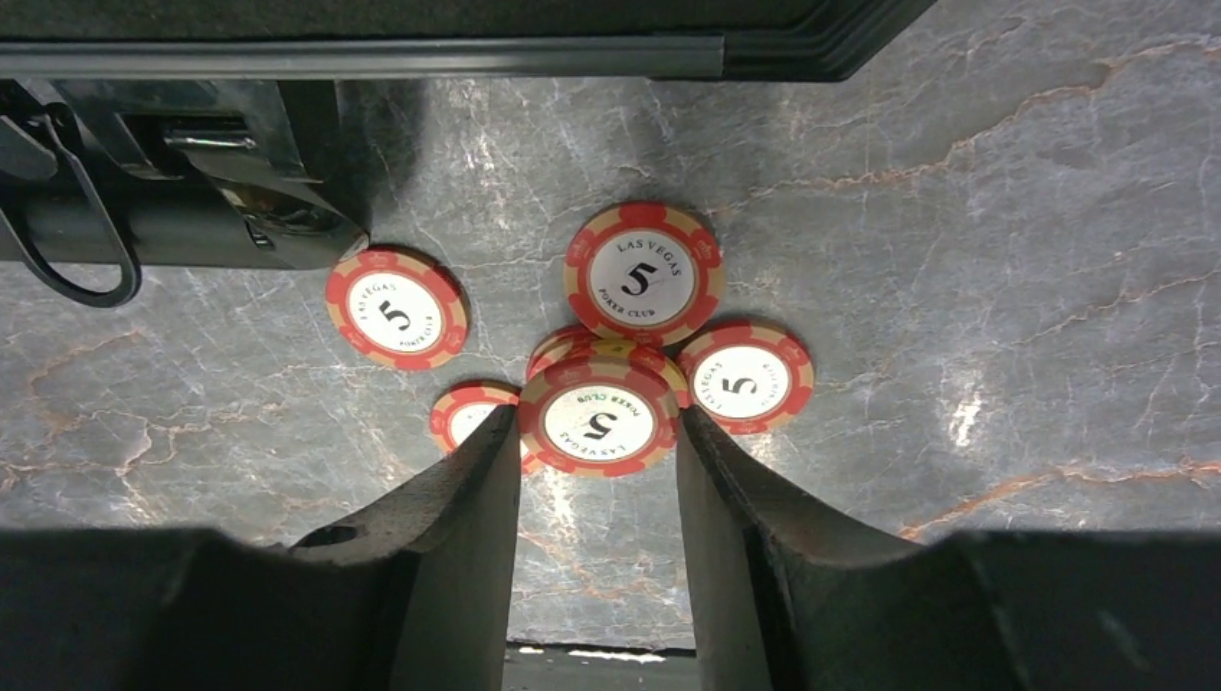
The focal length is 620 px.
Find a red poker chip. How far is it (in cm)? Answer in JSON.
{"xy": [748, 363], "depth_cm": 17.0}
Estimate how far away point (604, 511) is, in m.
0.219
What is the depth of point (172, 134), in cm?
10.0
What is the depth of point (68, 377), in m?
0.206
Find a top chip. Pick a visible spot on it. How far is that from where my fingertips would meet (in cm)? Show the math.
Where the fingertips would meet: at (600, 417), depth: about 15.0 cm
Top chip: at (642, 262), depth: about 15.3 cm
Forward = object depth - fingertip depth = 15.3 - 15.0 = 0.3 cm
Right of the fingertips: about 1.0 cm
Down from the fingertips: about -3.8 cm
Straight-line distance = sqrt(forward^2 + right^2 + down^2) = sqrt(0.3^2 + 1.0^2 + (-3.8)^2) = 3.9 cm
